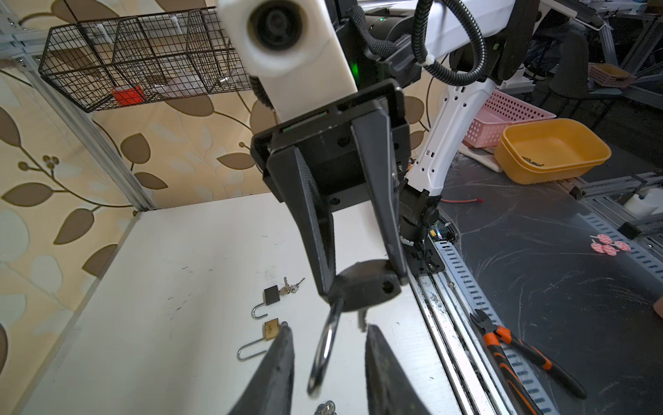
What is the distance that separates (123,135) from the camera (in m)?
0.63

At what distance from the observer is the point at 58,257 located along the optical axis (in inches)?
19.69

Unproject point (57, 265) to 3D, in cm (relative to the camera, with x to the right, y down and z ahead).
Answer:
(-59.0, 11.7, 49.6)

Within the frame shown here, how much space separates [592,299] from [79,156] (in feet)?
3.81

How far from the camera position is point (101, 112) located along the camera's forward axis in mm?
589

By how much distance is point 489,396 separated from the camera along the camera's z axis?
0.35 meters

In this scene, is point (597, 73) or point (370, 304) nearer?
point (370, 304)

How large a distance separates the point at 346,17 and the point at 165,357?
56.1 centimetres

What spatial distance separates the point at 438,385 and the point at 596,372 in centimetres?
24.1

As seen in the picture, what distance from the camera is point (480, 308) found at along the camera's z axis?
43.2cm

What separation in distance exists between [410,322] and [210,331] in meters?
0.38

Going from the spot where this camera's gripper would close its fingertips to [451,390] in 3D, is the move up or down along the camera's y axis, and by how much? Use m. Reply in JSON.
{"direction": "down", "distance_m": 0.214}

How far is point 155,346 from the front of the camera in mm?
437

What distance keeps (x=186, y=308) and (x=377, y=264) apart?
0.53 metres

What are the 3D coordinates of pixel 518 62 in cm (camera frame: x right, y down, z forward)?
(28.3, -20.5, 34.8)

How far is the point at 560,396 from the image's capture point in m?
0.34

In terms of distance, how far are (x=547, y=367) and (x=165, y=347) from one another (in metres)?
0.65

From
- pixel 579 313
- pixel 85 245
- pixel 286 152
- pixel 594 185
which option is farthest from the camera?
pixel 594 185

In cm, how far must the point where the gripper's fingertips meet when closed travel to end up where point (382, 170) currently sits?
7.5

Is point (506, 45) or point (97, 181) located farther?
point (97, 181)

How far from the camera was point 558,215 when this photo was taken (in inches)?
22.38

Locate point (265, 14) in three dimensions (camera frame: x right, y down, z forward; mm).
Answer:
(-23, -63, 80)

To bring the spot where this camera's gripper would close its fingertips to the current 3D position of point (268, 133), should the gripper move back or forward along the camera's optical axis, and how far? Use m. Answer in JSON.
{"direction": "forward", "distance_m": 0.055}

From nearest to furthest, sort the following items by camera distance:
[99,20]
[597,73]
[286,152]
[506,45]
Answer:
[286,152] < [506,45] < [99,20] < [597,73]

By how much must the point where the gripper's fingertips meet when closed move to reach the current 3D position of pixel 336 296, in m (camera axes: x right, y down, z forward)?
(0.003, -0.015, 0.007)

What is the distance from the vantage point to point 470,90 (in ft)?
1.20
